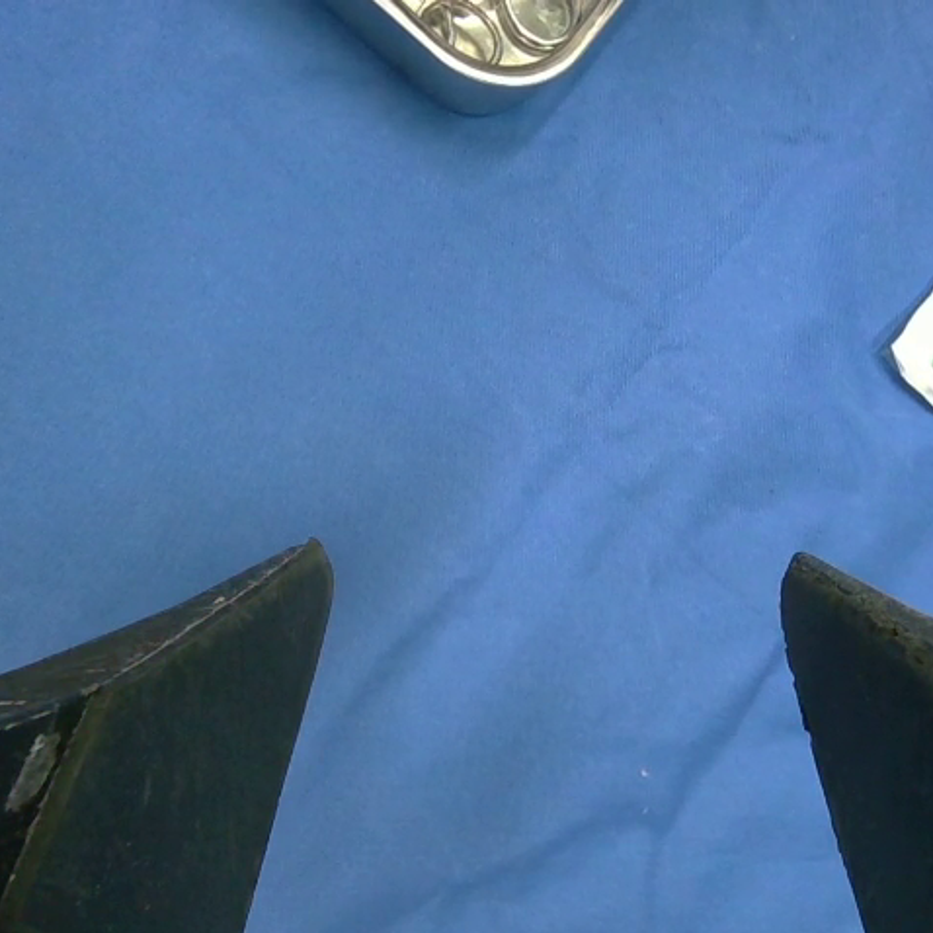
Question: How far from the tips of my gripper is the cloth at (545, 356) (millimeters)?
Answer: 123 millimeters

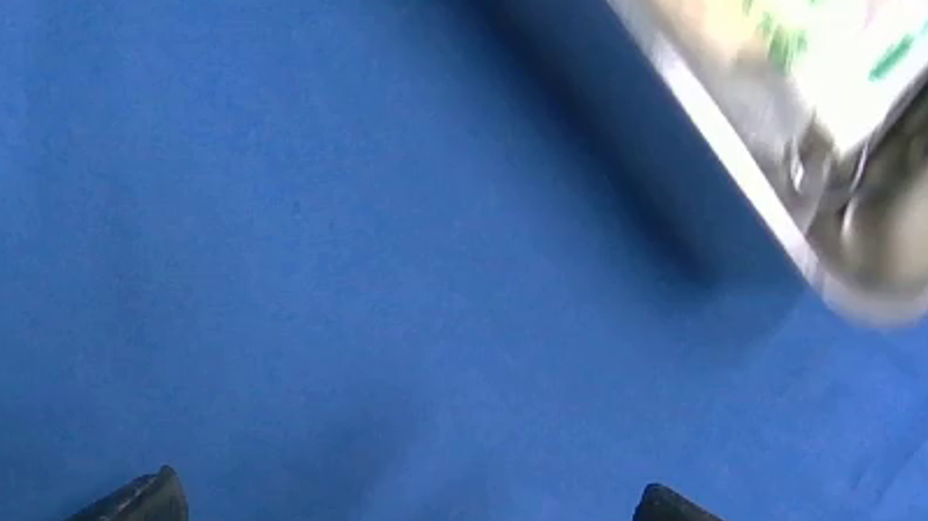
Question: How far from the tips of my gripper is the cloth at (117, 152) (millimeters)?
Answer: 83 millimeters

